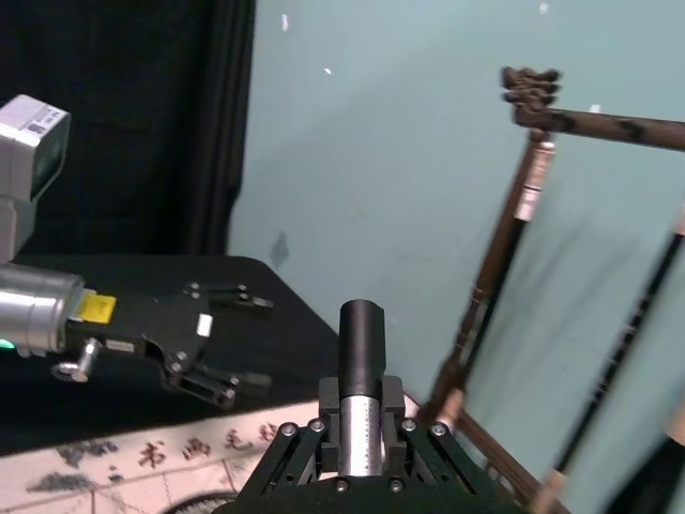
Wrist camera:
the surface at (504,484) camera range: 302mm
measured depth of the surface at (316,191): 709mm
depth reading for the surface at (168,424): 398mm
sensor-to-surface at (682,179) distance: 310mm
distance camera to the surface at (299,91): 752mm
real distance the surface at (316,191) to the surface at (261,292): 196mm
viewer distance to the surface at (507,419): 419mm
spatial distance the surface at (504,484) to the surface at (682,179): 260mm
